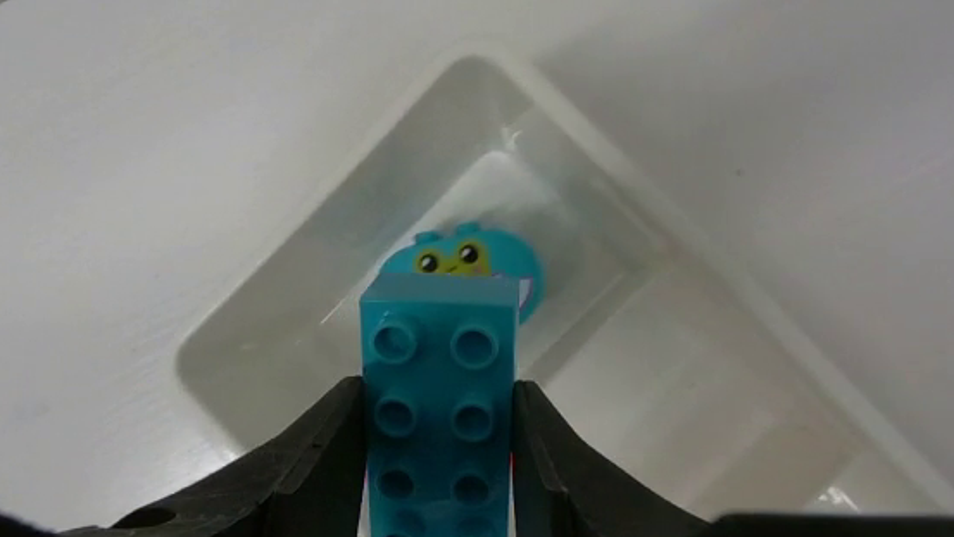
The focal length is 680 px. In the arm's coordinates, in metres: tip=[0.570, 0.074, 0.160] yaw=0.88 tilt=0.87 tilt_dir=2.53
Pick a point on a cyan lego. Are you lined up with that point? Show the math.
Cyan lego: pixel (437, 330)
Where the gripper would land if lowered vertically: (439, 396)
Error right in the picture ~ 0.003 m
Error up in the picture ~ 0.015 m
Picture right, in the arm's axes = (cos(yaw), sin(yaw)) = (cos(0.88), sin(0.88)) = (0.637, 0.771)
Picture up, in the arm's axes = (-sin(yaw), cos(yaw)) = (-0.771, 0.637)
Move = error right * picture right + error up * picture up = 0.003 * (0.637, 0.771) + 0.015 * (-0.771, 0.637) = (-0.010, 0.012) m
Goal = tip + move = (0.570, 0.074) + (-0.010, 0.012) = (0.560, 0.086) m
Distance to move = sqrt((-0.010)**2 + 0.012**2) = 0.016 m
Lined up (within 0.02 m)? 0.016 < 0.02, so yes
